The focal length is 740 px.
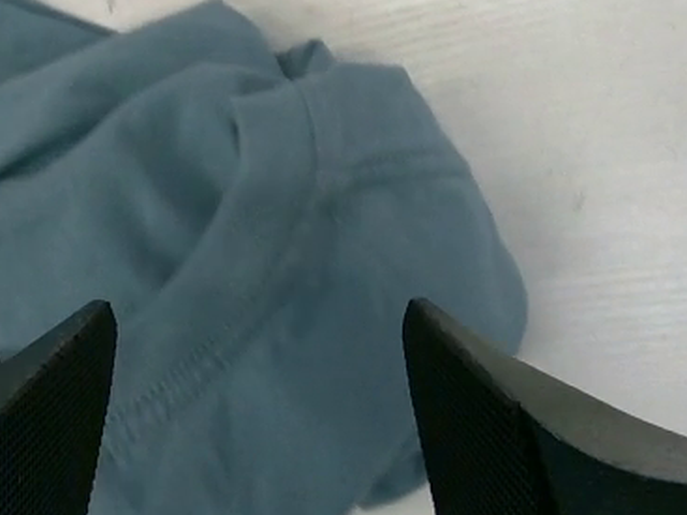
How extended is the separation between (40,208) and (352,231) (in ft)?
0.286

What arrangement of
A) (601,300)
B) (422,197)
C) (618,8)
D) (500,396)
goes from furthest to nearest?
1. (601,300)
2. (618,8)
3. (422,197)
4. (500,396)

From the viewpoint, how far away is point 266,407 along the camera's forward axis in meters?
0.203

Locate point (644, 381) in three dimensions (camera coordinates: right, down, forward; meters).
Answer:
(0.107, 0.044, 0.278)

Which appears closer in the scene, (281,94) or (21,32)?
(281,94)

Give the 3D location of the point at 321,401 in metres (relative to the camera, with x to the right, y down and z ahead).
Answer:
(-0.007, 0.040, 0.208)

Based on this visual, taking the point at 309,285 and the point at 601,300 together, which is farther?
the point at 601,300

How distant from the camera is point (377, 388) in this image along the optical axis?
0.697 ft

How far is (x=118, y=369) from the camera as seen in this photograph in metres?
0.194

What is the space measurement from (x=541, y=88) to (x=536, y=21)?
23mm

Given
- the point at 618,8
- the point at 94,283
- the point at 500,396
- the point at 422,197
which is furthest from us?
the point at 618,8

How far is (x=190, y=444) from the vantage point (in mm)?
194

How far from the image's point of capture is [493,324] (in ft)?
0.738

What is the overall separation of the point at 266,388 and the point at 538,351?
0.397 ft

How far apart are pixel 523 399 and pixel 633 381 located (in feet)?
0.666

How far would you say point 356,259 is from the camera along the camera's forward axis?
210 millimetres

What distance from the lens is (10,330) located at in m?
0.194

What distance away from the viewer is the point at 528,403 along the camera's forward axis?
93 mm

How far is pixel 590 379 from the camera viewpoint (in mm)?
280

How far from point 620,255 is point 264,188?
0.138 m

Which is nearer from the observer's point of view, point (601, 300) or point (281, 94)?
point (281, 94)

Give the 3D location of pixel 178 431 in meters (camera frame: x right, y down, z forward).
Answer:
(-0.044, 0.046, 0.193)
